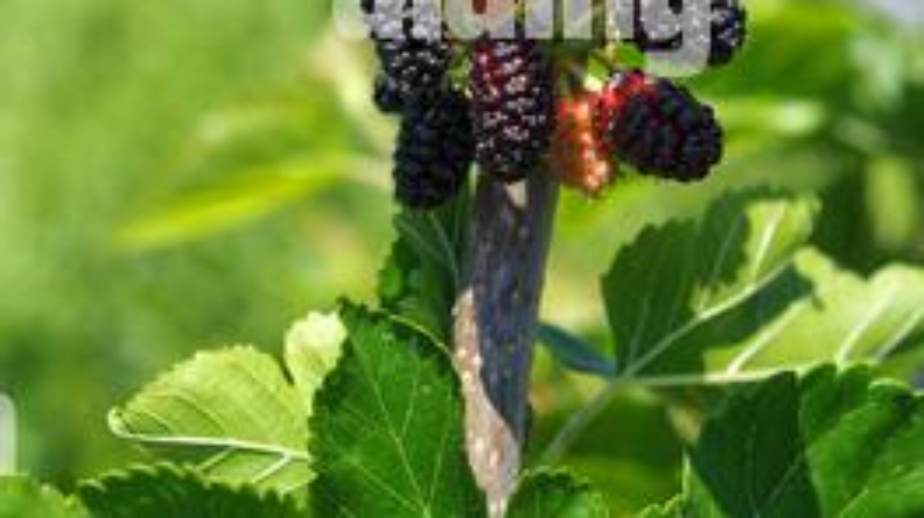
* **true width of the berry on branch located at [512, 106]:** 12 millimeters
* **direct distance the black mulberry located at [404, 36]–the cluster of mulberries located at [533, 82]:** 23 millimeters
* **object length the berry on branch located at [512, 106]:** 21 millimeters
